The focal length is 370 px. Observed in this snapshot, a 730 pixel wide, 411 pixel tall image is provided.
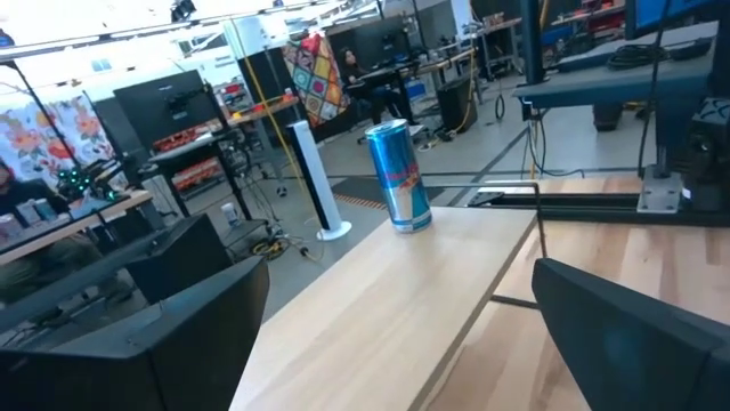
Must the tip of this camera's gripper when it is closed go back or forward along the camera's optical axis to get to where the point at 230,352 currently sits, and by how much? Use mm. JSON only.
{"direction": "back", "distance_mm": 26}

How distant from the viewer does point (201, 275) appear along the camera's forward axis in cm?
235.4

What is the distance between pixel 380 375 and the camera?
27.8 cm

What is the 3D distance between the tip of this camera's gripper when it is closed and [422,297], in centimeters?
25.1

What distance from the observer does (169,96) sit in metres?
2.74

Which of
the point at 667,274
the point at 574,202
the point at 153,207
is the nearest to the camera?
the point at 667,274

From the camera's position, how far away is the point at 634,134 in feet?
9.70

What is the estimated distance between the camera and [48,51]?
12.280 feet

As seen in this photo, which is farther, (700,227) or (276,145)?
(276,145)

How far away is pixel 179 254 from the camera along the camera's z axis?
221.4cm

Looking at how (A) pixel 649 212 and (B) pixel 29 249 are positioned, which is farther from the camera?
(B) pixel 29 249

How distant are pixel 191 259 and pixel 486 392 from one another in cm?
226.2

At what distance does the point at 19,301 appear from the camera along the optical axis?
2.11m

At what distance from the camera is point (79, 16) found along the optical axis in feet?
12.92

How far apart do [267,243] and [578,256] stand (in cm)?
279.7

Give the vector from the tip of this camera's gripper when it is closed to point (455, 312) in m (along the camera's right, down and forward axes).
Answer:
(0.065, 0.069, 0.208)

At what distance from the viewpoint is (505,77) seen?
18.116 feet

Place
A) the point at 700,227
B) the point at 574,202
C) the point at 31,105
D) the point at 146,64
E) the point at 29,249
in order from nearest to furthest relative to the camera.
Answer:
the point at 700,227 → the point at 574,202 → the point at 29,249 → the point at 31,105 → the point at 146,64

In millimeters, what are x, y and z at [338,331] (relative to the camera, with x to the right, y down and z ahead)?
(-28, 112, 339)

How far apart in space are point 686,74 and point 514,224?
24.94 inches

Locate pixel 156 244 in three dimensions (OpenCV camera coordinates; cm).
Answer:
(-128.6, 21.7, 223.4)

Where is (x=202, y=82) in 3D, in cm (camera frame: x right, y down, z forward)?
(-131.1, -99.9, 290.5)

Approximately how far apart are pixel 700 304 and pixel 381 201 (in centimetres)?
284.7

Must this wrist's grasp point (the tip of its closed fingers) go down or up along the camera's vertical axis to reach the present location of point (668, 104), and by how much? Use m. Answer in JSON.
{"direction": "up", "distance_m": 0.236}

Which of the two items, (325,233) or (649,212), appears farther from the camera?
(325,233)

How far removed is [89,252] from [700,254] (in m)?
3.19

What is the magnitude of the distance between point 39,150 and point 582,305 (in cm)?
421.7
